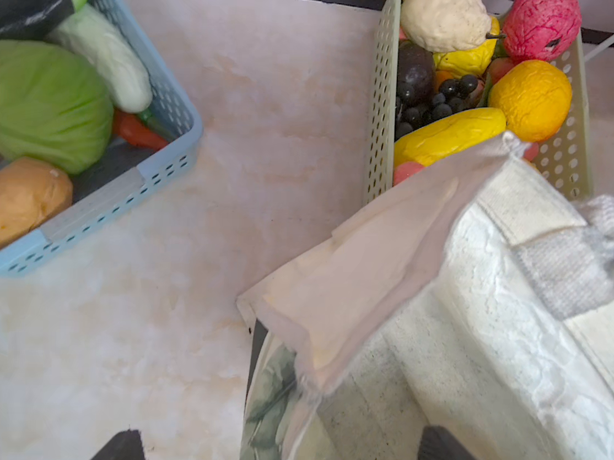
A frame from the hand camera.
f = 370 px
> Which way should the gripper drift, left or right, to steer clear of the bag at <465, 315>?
left
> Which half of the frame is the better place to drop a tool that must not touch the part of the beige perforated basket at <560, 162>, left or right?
left
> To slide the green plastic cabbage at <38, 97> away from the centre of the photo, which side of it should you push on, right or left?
right
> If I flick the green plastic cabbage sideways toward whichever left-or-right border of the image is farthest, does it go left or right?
right
